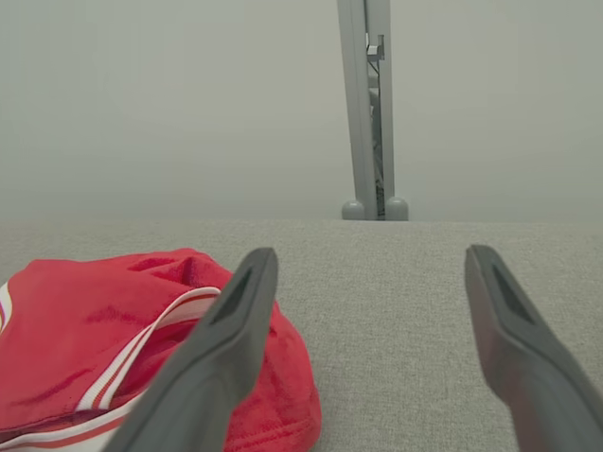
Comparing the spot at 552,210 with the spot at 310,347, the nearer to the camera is the spot at 310,347.
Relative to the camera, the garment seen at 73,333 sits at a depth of 283 mm.
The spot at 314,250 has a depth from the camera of 435 mm.
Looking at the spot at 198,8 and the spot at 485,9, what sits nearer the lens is the spot at 485,9.
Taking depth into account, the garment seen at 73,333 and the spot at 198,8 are 553 mm apart.
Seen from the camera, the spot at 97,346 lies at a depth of 274 mm.
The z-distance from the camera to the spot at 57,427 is 249 mm.
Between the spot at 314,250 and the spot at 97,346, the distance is 208 mm.
